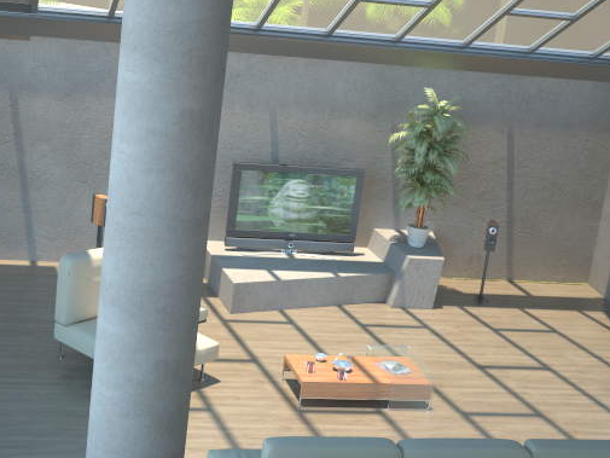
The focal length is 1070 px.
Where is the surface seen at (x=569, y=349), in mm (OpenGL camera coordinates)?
(2790, -1280, -11843)

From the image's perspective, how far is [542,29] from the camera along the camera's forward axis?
37.3 ft

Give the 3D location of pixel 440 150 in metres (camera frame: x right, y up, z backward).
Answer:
(1.53, 0.90, -12.49)

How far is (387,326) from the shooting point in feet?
38.6

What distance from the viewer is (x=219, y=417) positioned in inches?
354

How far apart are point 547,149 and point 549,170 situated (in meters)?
0.28

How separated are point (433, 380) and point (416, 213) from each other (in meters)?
4.13

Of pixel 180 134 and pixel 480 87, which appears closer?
pixel 180 134

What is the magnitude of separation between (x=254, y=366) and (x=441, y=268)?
10.4 ft

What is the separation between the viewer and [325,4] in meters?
10.5

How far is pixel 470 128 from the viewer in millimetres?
12473

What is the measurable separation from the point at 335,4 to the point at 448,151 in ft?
8.85

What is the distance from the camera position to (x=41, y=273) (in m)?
11.9

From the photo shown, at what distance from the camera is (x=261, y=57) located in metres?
12.4

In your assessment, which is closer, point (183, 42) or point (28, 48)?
point (183, 42)

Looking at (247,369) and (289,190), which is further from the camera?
(289,190)

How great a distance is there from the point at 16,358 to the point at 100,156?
3317 mm

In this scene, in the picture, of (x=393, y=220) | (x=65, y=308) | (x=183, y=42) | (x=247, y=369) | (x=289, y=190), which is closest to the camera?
(x=183, y=42)

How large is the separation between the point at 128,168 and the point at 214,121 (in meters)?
0.34

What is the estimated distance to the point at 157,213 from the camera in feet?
12.2

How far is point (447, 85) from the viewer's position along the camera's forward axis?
13106 millimetres

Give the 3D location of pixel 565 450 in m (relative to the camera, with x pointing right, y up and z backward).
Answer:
(1.66, -1.42, -7.16)

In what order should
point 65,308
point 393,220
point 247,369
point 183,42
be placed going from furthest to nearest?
point 393,220
point 247,369
point 65,308
point 183,42
